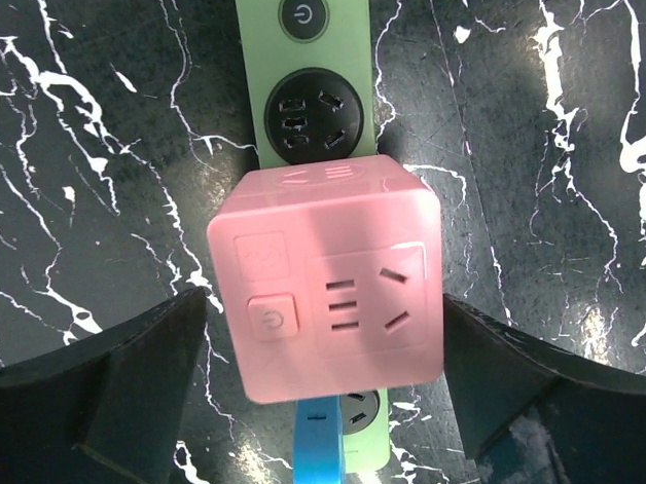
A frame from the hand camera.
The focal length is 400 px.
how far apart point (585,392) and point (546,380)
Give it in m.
0.011
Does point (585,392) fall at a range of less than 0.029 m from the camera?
no
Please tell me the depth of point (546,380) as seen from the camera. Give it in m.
0.072
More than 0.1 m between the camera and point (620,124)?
yes
